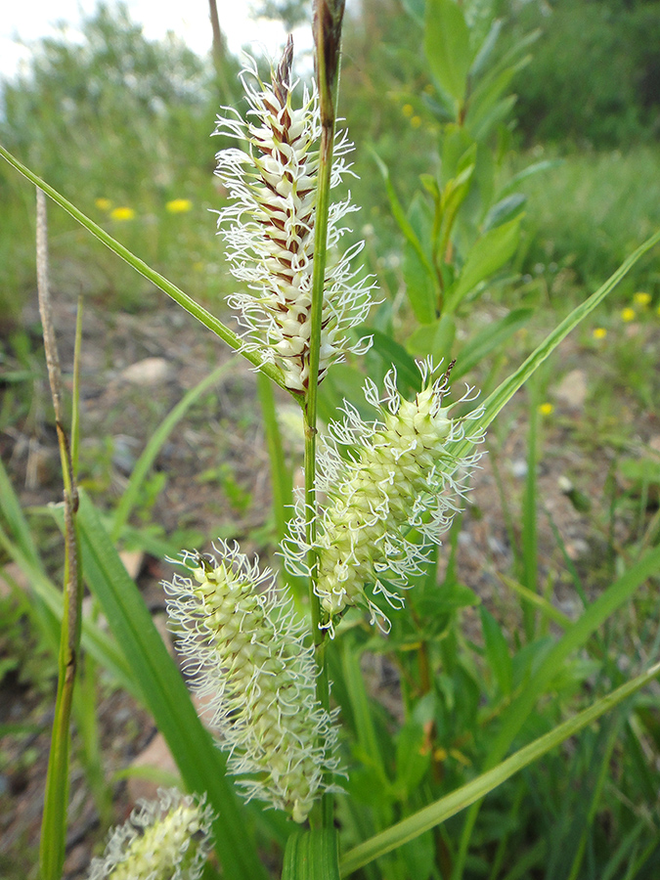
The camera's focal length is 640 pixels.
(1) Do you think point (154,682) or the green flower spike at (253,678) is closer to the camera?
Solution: the green flower spike at (253,678)
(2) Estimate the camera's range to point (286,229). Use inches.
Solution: 2.5 inches
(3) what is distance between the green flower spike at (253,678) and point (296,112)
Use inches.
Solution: 2.3 inches
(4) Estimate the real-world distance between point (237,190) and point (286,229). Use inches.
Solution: 0.4 inches
